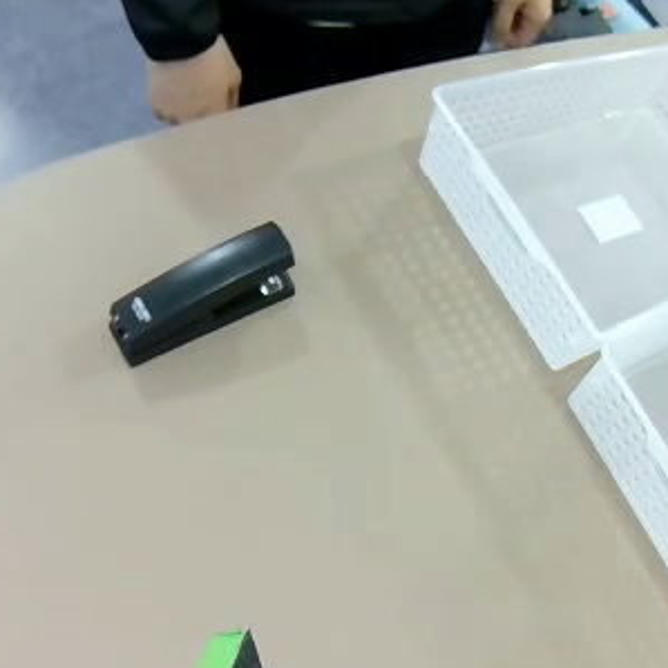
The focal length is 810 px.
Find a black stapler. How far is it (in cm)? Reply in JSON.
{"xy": [235, 278], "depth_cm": 46.7}
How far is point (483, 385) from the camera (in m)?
0.545
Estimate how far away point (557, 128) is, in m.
0.658
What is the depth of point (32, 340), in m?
0.464
